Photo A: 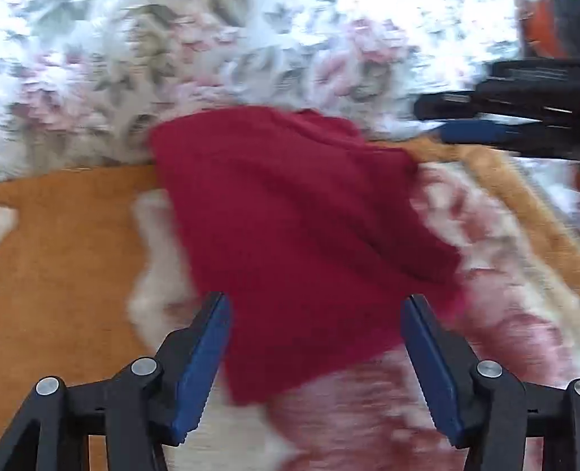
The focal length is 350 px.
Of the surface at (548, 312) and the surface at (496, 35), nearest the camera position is the surface at (548, 312).
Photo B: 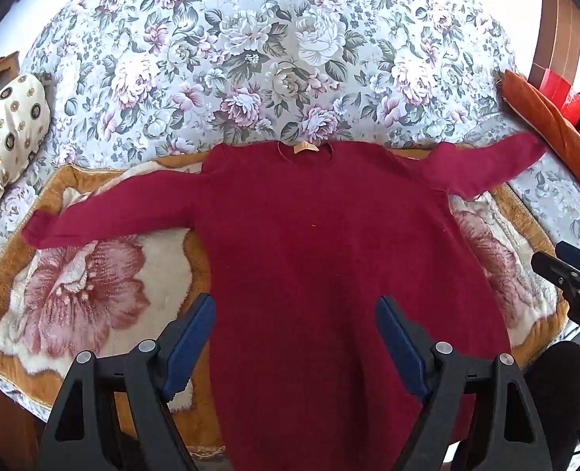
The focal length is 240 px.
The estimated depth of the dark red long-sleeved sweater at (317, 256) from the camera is 26.0 cm.
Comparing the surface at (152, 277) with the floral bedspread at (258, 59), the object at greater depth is the floral bedspread at (258, 59).
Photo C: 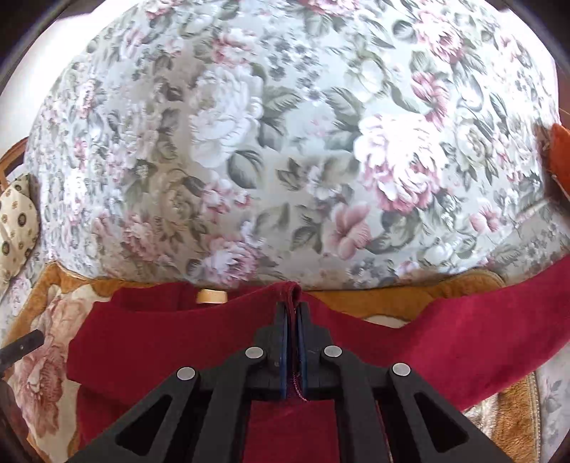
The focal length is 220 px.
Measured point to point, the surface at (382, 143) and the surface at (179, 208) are 26.5 cm apart.
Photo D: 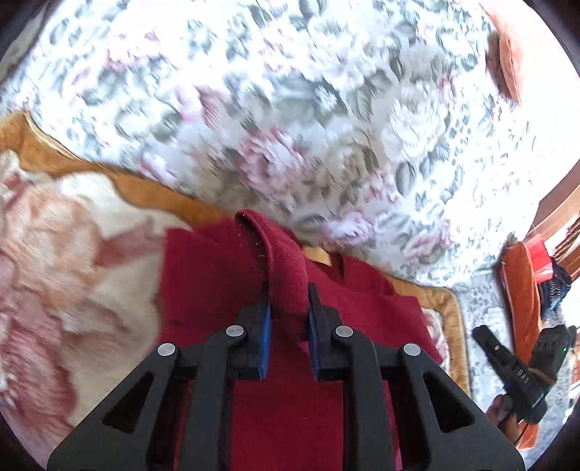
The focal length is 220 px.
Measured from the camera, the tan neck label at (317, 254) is 31.5 cm away.
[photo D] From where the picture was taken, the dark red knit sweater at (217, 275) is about 18.0 cm away.
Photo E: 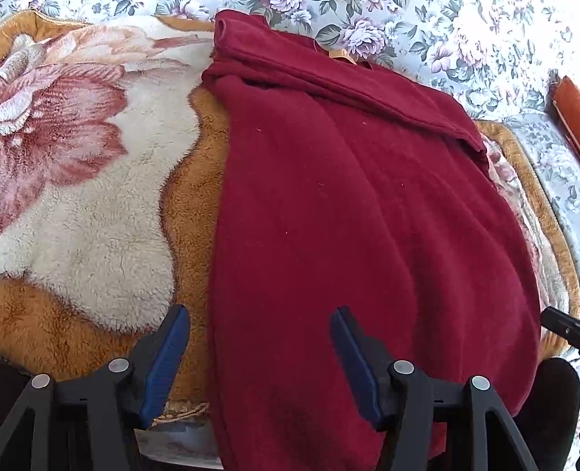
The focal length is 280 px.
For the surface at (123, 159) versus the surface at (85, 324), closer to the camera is the surface at (85, 324).
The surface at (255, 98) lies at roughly 21.1 cm from the camera.
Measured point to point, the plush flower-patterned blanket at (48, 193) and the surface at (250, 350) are 15.8 cm apart.
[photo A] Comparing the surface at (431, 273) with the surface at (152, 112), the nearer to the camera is the surface at (431, 273).
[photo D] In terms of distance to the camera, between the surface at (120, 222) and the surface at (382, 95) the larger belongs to the surface at (382, 95).
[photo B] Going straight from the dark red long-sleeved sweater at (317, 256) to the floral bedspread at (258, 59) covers 38.5 cm.
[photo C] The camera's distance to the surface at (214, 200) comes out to 25.4 cm.
